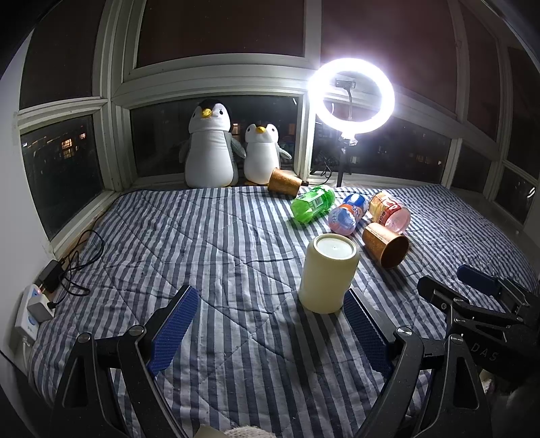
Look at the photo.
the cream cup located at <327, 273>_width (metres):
0.069
